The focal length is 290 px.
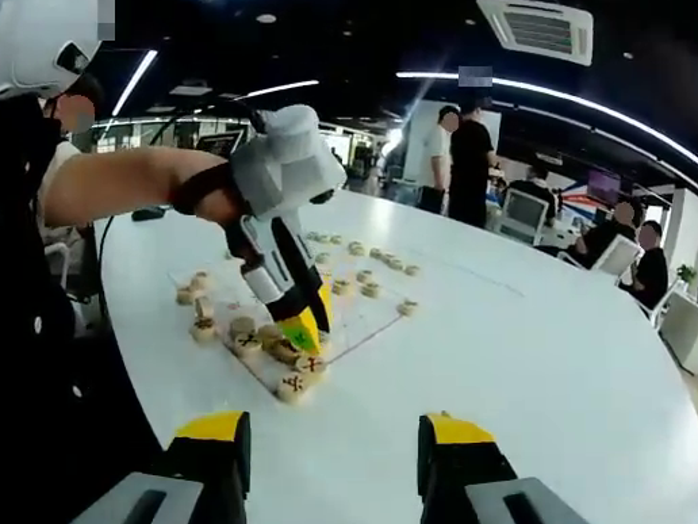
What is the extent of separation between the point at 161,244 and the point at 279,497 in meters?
0.50

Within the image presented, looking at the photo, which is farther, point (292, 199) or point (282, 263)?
point (282, 263)

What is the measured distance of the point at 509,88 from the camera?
11.730 feet

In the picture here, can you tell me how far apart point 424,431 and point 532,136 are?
17.490 ft

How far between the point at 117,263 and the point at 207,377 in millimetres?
332

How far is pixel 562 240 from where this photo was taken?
227.2 cm

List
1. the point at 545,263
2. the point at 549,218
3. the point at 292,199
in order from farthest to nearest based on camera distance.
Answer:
1. the point at 549,218
2. the point at 545,263
3. the point at 292,199

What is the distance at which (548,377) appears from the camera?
254mm

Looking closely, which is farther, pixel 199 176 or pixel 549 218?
pixel 549 218

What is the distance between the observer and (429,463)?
0.248 feet

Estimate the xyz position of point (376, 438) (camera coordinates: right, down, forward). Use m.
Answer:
(0.022, 0.126, 0.178)

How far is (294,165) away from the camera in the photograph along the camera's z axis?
18.8 centimetres

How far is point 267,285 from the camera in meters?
0.20

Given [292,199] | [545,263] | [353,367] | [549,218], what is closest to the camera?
[292,199]

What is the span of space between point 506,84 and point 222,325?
463.0 centimetres

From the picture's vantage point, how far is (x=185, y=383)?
0.628ft

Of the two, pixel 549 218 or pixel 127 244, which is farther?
pixel 549 218

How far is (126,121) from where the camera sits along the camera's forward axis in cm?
407.3

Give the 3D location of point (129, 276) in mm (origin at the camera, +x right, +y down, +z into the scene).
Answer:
(-325, 16, 332)

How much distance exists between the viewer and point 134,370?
186 mm

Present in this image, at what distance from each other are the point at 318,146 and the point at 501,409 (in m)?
0.27

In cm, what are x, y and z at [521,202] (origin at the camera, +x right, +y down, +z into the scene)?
(160.8, -57.7, 227.8)

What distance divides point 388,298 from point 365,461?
9.91 inches
